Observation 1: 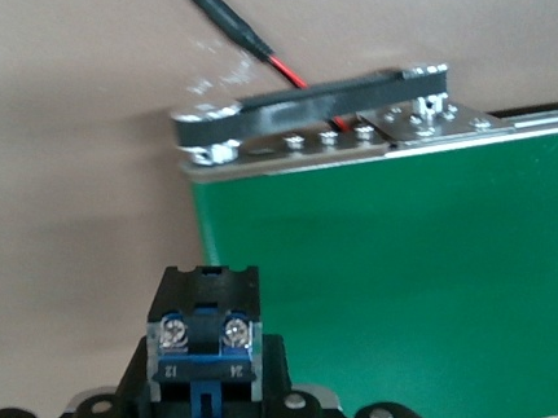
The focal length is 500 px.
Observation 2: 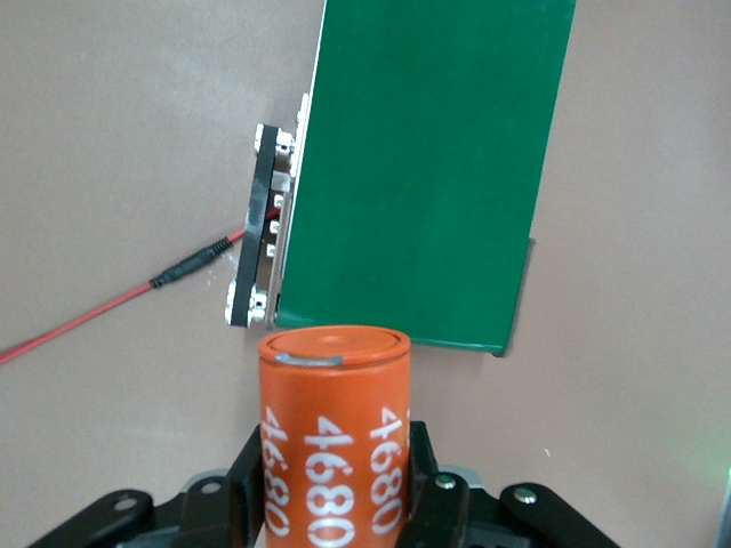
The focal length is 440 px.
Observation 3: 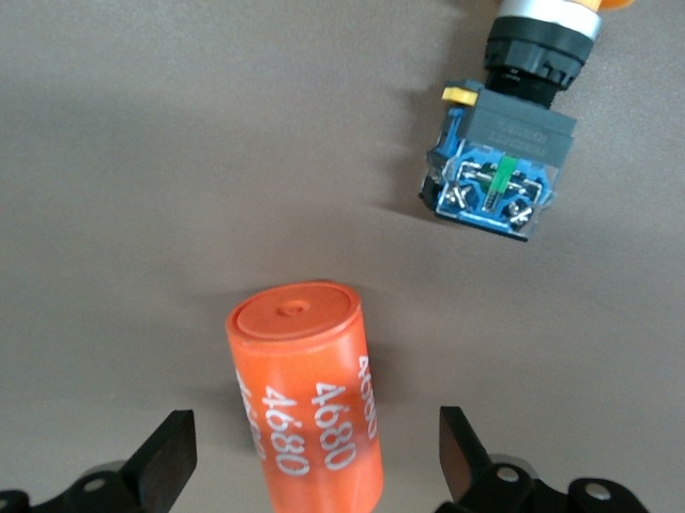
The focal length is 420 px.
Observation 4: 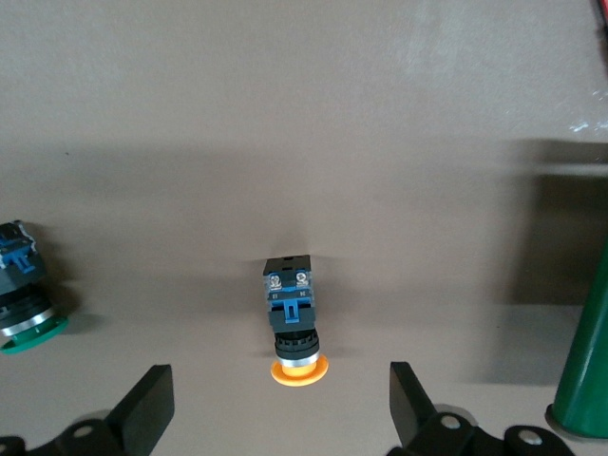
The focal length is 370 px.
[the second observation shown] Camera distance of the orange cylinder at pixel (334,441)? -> The image puts the orange cylinder at pixel (334,441) at a depth of 0.110 m.
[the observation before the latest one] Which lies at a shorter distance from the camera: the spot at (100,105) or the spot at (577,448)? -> From the camera's viewpoint, the closer of the spot at (100,105) and the spot at (577,448) is the spot at (100,105).
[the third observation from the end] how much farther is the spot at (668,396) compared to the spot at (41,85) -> Relative to the spot at (41,85), the spot at (668,396) is further back by 0.129 m.
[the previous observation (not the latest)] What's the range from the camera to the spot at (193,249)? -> Looking through the camera, the spot at (193,249) is about 0.153 m away.
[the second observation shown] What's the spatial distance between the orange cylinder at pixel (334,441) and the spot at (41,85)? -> The vector from the orange cylinder at pixel (334,441) to the spot at (41,85) has a length of 0.304 m.
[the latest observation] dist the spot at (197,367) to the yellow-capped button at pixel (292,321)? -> A straight line from the spot at (197,367) to the yellow-capped button at pixel (292,321) would be 0.102 m long.
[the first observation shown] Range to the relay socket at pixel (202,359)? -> The image puts the relay socket at pixel (202,359) at a depth of 0.131 m.
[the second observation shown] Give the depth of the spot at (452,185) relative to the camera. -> Seen from the camera, the spot at (452,185) lies at a depth of 0.267 m.
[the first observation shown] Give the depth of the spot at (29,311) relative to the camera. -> From where the picture was taken, the spot at (29,311) is about 0.283 m away.
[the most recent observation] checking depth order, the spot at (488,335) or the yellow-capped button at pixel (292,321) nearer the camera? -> Between the spot at (488,335) and the yellow-capped button at pixel (292,321), the one more in the foreground is the yellow-capped button at pixel (292,321).
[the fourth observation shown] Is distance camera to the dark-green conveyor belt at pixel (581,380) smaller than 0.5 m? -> Yes.
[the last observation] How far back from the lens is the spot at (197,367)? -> Judging by eye, the spot at (197,367) is 0.277 m from the camera.
